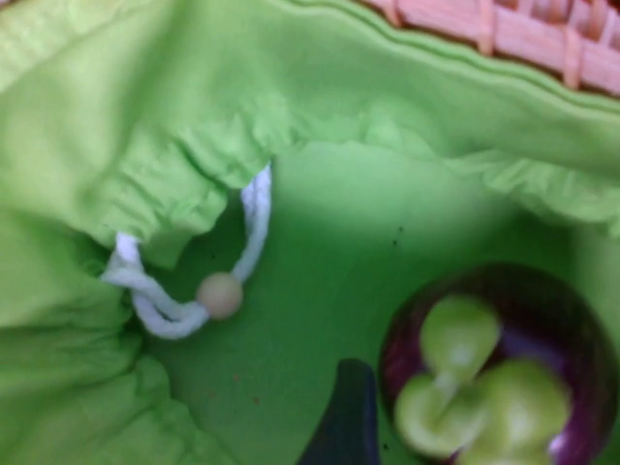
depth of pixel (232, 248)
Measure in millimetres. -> 211 mm.
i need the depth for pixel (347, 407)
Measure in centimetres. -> About 9.2 cm.
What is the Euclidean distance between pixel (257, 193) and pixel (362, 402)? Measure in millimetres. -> About 116 mm.
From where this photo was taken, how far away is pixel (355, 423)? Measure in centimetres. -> The depth is 8.7 cm.
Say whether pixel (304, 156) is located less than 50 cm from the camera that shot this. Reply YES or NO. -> YES
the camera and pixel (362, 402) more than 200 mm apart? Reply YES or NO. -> NO
